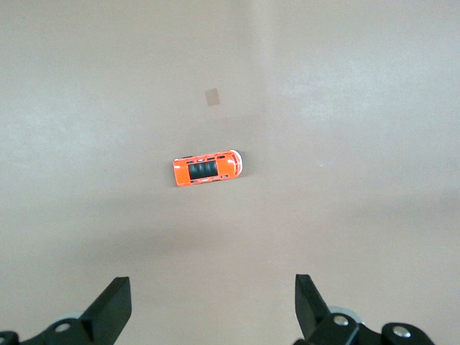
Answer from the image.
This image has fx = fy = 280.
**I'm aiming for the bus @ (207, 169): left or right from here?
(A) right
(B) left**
B

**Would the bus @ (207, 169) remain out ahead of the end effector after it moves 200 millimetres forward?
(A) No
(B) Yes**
B

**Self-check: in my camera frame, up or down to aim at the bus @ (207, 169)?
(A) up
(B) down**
A

